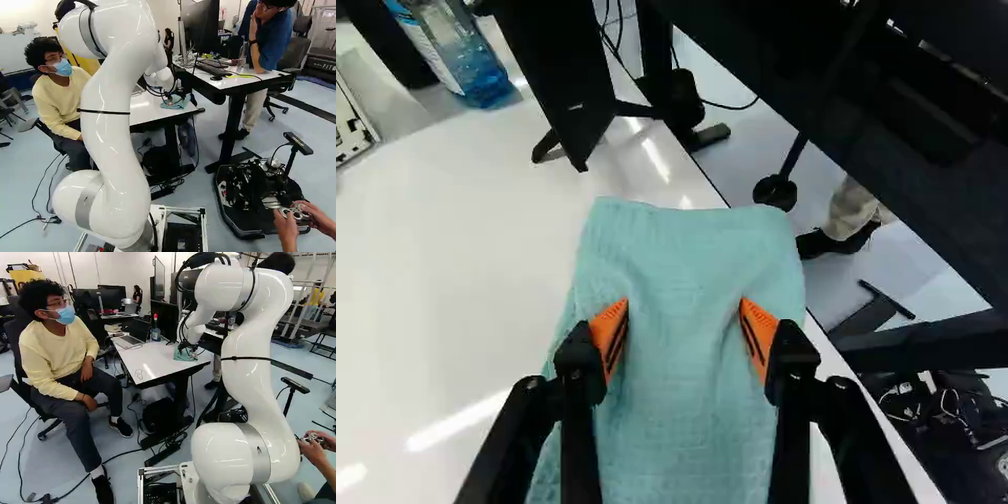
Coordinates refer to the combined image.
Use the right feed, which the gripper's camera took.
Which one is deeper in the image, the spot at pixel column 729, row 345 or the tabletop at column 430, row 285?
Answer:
the tabletop at column 430, row 285
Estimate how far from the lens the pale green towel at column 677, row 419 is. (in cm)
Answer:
15.3 centimeters
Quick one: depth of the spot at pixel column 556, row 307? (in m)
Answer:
0.204 meters
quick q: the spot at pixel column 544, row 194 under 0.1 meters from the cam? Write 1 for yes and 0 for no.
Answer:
0
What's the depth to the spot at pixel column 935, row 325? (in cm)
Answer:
43.6 centimeters
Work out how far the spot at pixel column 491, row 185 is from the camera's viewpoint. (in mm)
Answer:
258 millimeters
